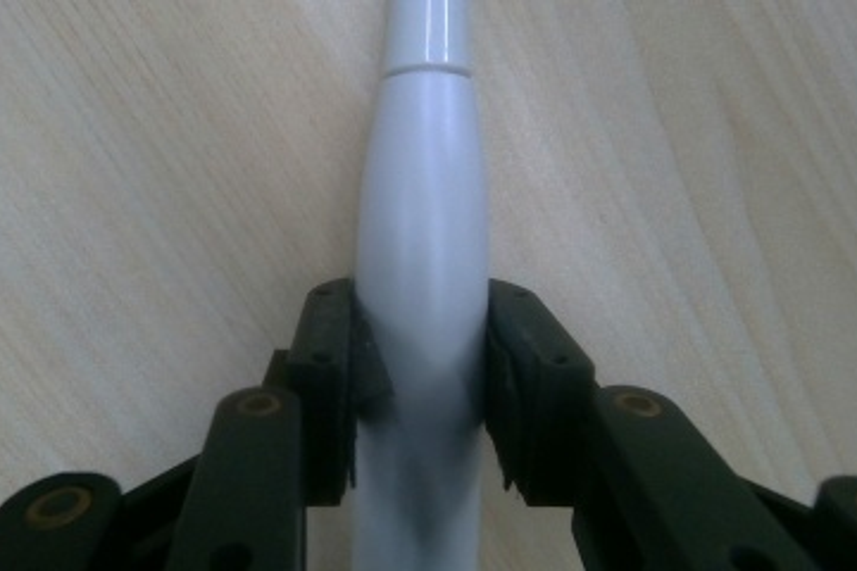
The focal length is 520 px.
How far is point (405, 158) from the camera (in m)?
0.081
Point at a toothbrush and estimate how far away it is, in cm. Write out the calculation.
Position in the image: (422, 208)
Endpoints: (355, 285), (486, 286)
Apparent span = √((486 - 355)² + (286 - 285)²) = 131 px
True span ≈ 2.2 cm
Distance = focal length · true span / apparent span = 520 · 2.2 / 131 = 8.7 cm
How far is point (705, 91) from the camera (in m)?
0.112
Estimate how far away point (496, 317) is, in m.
0.088
